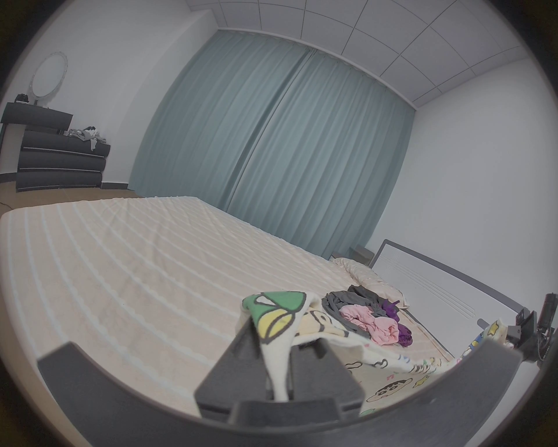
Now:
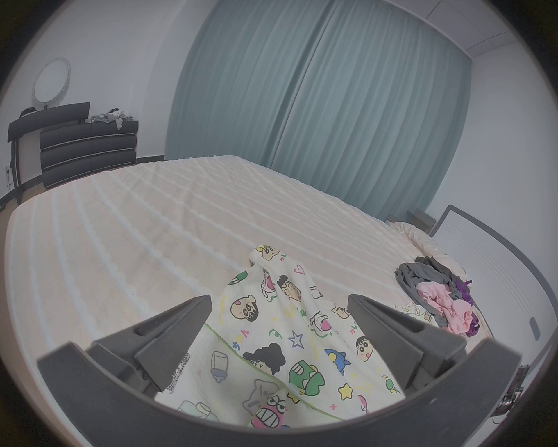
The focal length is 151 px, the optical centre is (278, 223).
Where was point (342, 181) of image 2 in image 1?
[290, 222]
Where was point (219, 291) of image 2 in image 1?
[180, 306]
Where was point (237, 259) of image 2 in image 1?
[192, 287]
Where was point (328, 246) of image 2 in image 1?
[263, 280]
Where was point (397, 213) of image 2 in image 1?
[341, 250]
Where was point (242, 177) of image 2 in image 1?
[199, 221]
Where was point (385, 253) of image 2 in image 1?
[317, 285]
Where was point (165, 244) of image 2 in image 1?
[142, 274]
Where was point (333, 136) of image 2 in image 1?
[282, 185]
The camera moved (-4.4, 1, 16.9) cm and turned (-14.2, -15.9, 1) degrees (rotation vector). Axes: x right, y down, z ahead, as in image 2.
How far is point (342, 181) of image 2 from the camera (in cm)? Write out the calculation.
Match in image 1: (290, 222)
Lens distortion: small
Without the rotation = (290, 222) rotated by (14.2, 15.9, -1) degrees = (335, 182)
Disparity in x = 335 - 342 = -7 px, too small to triangulate
Depth by eye ≈ 135.9 cm
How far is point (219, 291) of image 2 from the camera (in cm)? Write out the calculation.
Match in image 1: (180, 306)
Lens distortion: too large to triangulate
Depth by eye ≈ 21.4 cm
